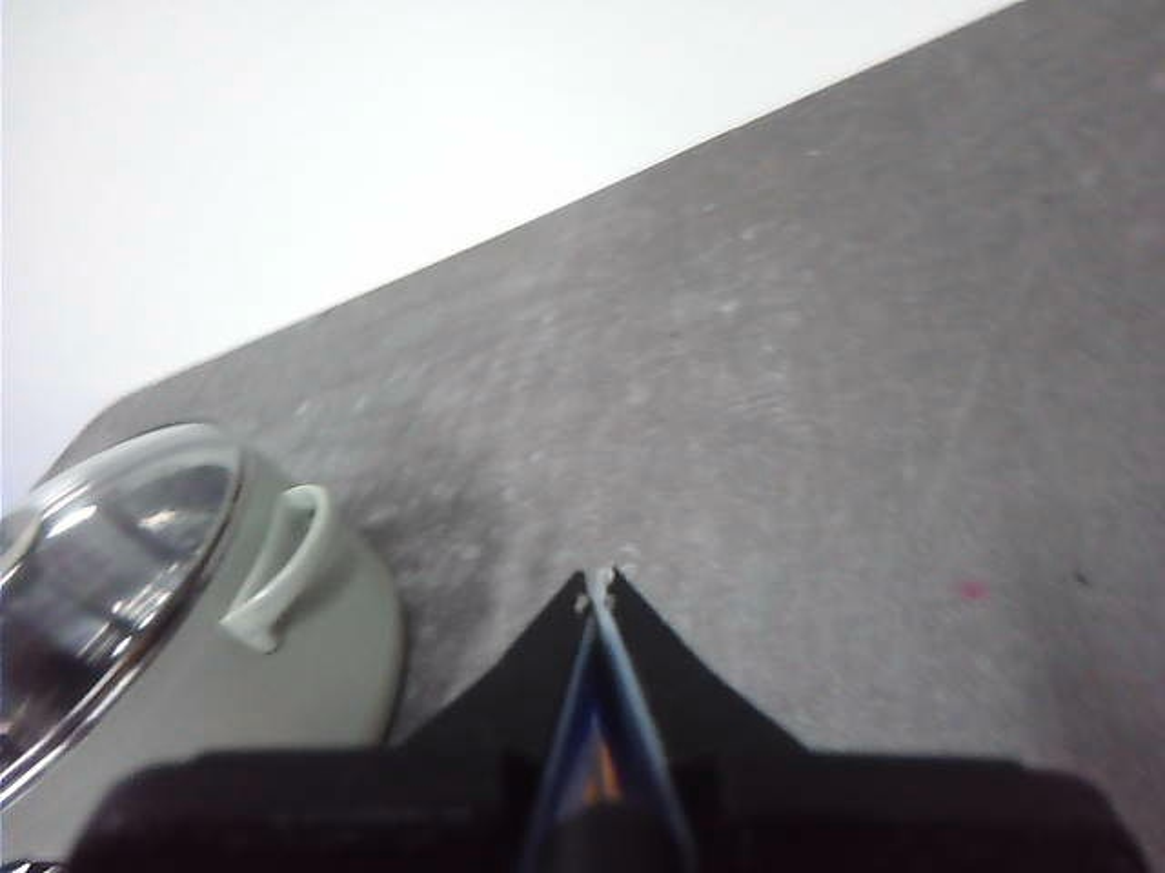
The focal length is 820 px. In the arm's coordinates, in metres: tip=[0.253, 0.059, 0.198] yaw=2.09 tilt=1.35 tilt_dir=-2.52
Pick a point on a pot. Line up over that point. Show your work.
Pot: at (273, 635)
Where the gripper would land: below the image
Offset right in the image ≈ -0.182 m
Offset up in the image ≈ 0.128 m
Image right, in the arm's axes = (cos(yaw), sin(yaw)) = (cos(2.09), sin(2.09)) = (-0.496, 0.868)
Image up, in the arm's axes = (-sin(yaw), cos(yaw)) = (-0.868, -0.496)
Move = offset right · image right + offset up · image up = -0.182 · (-0.496, 0.868) + 0.128 · (-0.868, -0.496) = (-0.021, -0.221) m
New position = tip + move = (0.253, 0.059) + (-0.021, -0.221) = (0.232, -0.162) m
Length of the move = √((-0.021)² + (-0.221)²) = 0.222 m
Lined up before moving (within 0.02 m)? 0.222 ≥ 0.02, so no
